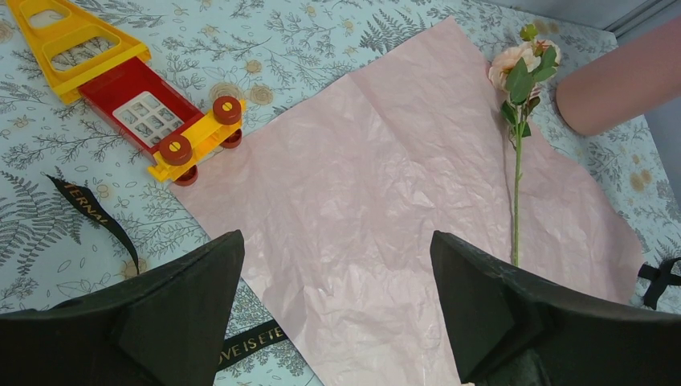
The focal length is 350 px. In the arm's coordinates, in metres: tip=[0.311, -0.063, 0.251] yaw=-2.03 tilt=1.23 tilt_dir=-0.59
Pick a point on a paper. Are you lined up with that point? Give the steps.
Paper: pixel (377, 166)
Going straight down, the gripper lands at: (258, 283)
Gap right in the image ≈ 0.138 m
Gap up in the image ≈ 0.151 m
Image right, in the arm's axes = (cos(yaw), sin(yaw)) = (cos(-2.03), sin(-2.03)) = (-0.443, -0.896)
Image up, in the arm's axes = (-sin(yaw), cos(yaw)) = (0.896, -0.443)
Move = gap right · image right + gap up · image up = 0.138 · (-0.443, -0.896) + 0.151 · (0.896, -0.443) = (0.074, -0.191) m
Goal = tip + move = (0.311, -0.063) + (0.074, -0.191) = (0.385, -0.254) m
Distance to move = √(0.074² + (-0.191)²) = 0.205 m
Lined up (within 0.02 m)? 0.205 ≥ 0.02, so no
